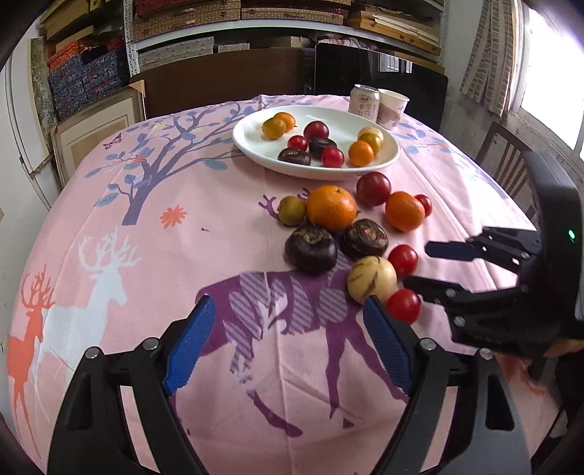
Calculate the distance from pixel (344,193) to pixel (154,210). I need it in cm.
21.3
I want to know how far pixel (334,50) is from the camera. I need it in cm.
79.0
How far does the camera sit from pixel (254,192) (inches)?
10.0
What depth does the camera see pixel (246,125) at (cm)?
33.1
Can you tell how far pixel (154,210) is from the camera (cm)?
23.1
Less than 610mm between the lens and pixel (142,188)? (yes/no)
yes
